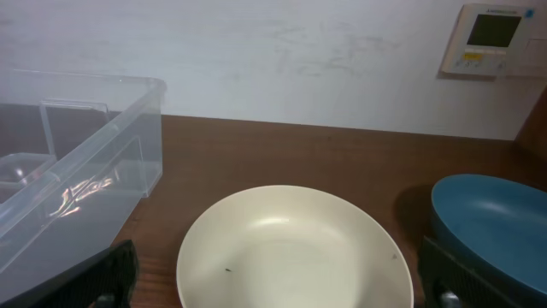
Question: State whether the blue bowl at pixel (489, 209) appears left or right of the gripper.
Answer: right

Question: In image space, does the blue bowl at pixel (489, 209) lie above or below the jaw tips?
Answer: above

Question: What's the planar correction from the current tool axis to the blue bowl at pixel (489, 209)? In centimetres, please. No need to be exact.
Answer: right: 31 cm, down: 16 cm

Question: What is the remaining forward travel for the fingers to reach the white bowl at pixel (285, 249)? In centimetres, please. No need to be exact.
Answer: 16 cm

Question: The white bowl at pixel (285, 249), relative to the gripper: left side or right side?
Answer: right

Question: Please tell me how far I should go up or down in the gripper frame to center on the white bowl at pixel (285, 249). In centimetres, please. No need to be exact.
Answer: down: 15 cm

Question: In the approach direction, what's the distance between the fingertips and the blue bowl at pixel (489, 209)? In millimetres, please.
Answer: 252 mm

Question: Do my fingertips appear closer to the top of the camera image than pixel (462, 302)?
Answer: yes

